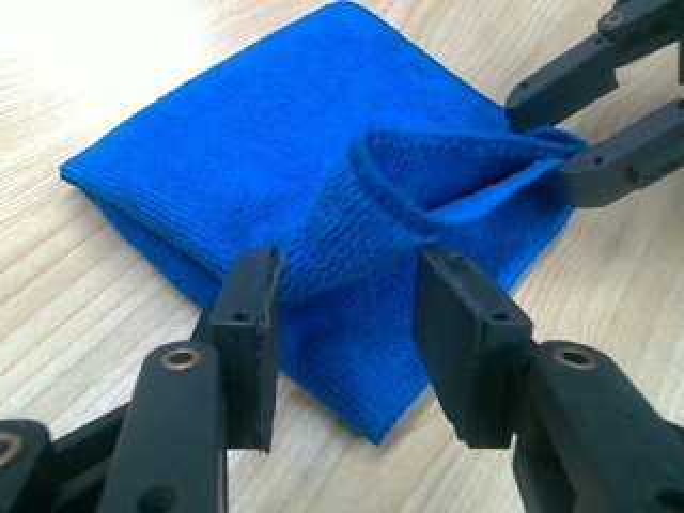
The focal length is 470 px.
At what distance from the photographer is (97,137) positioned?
0.183m

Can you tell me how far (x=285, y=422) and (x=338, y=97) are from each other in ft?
0.428

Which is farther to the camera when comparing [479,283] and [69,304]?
[69,304]

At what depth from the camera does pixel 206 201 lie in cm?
15.0

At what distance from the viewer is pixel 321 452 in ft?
0.438

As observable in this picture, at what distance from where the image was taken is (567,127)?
233mm

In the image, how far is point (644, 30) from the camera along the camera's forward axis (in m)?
0.182

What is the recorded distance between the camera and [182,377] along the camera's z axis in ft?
0.205

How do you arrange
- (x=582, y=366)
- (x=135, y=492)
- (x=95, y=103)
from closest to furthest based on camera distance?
(x=135, y=492) → (x=582, y=366) → (x=95, y=103)

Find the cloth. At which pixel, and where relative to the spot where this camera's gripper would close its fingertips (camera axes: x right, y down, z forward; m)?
(274, 137), offset (-0.025, -0.053, 0.062)

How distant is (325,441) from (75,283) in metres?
0.096

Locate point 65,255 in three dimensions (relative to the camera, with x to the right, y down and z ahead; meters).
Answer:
(-0.096, 0.000, 0.152)

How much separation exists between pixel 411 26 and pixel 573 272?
0.540 ft

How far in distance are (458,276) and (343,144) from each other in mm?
109

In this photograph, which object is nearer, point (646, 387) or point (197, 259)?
point (197, 259)

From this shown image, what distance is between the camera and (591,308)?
17.8cm

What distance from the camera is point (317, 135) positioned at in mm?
182

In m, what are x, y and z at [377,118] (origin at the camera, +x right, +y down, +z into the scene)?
(0.014, -0.057, 0.194)
